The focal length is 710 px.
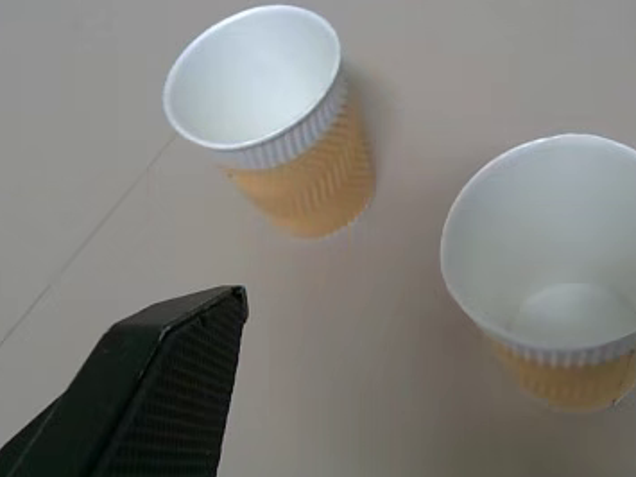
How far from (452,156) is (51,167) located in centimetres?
22.6

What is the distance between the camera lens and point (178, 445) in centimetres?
7.9

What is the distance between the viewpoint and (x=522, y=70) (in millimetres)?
334

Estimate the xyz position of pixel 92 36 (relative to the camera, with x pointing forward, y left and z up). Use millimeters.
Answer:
(465, 140, 127)

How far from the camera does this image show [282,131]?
0.824ft

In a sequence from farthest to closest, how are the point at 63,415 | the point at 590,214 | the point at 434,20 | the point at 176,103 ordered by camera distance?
the point at 434,20 > the point at 176,103 > the point at 590,214 > the point at 63,415

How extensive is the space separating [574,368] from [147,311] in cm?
14.0

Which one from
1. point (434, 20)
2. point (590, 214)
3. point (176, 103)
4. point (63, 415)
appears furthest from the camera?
point (434, 20)

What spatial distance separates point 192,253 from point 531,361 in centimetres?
18.9

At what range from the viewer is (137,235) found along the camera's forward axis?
1.177 ft

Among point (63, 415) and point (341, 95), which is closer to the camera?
point (63, 415)

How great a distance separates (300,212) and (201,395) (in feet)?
0.684

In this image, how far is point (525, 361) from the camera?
200mm

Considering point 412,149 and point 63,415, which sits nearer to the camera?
point 63,415

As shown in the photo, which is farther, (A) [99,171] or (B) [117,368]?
(A) [99,171]

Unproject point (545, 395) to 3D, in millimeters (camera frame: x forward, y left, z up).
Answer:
(229, -76, -53)

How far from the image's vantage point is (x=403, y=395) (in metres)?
0.271

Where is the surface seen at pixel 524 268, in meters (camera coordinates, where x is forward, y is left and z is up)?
(0.243, -0.072, -0.010)

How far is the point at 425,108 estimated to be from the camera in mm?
344

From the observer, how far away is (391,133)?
0.343m

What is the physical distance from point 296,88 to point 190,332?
0.233 meters

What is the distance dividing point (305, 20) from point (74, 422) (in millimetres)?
237

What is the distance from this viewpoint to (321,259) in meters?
0.320
